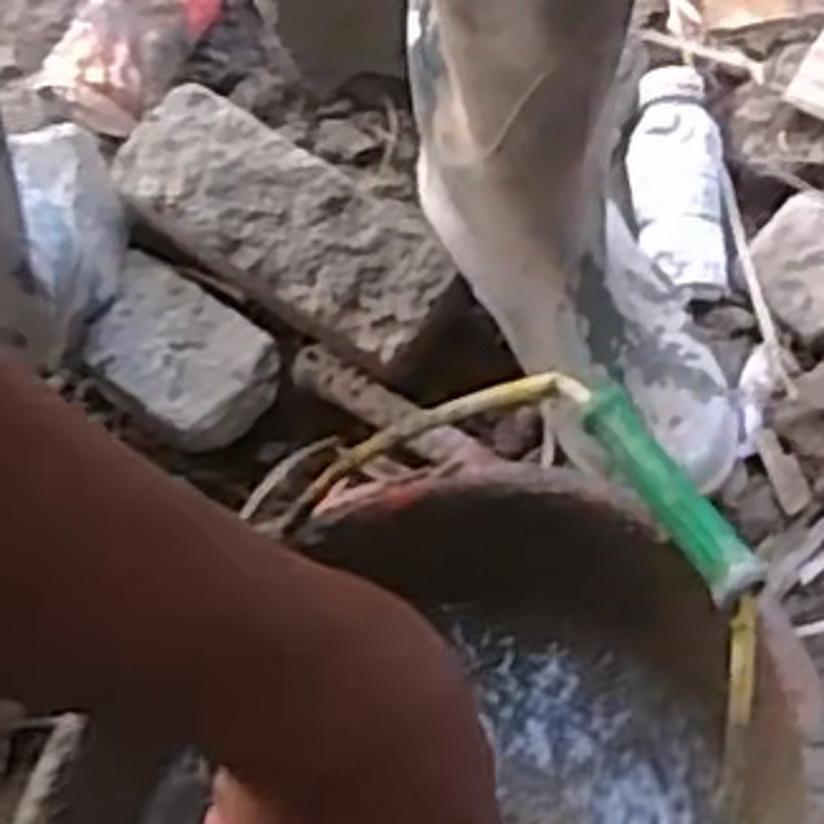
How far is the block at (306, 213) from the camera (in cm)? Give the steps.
Endpoints: (128, 136), (442, 320)
Actual size ~ 20.3 cm
Size in the image = sqrt((442 - 128)**2 + (320 - 136)**2) = 364 px
Focal length ~ 1480 px
Depth = focal length * actual size / size in the image = 1480 * 20.3 / 364 = 82.5 cm
